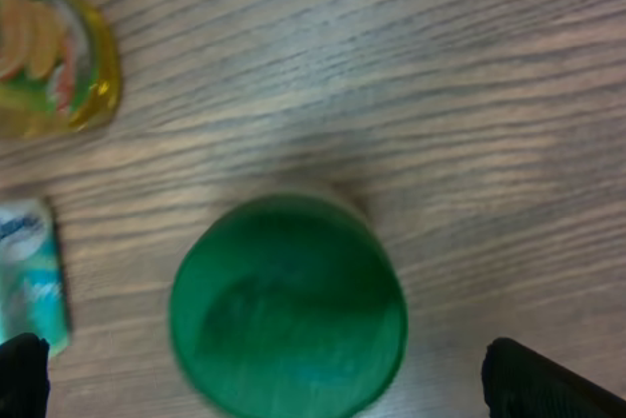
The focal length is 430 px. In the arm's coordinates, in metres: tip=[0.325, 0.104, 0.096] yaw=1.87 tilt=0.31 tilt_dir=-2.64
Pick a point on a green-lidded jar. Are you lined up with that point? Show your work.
Green-lidded jar: at (290, 314)
Spot straight below the gripper: (280, 322)
Error right in the image: about 0.003 m
Error up in the image: about 0.002 m
Image right, in the arm's axes = (cos(yaw), sin(yaw)) = (cos(1.87), sin(1.87)) = (-0.295, 0.956)
Image up, in the arm's axes = (-sin(yaw), cos(yaw)) = (-0.956, -0.295)
Move = error right * image right + error up * image up = 0.003 * (-0.295, 0.956) + 0.002 * (-0.956, -0.295) = (-0.003, 0.002) m
Goal = tip + move = (0.325, 0.104) + (-0.003, 0.002) = (0.322, 0.106) m
Distance to move = sqrt((-0.003)^2 + 0.002^2) = 0.004 m
Lined up (within 0.02 m)? 0.004 < 0.02, so yes
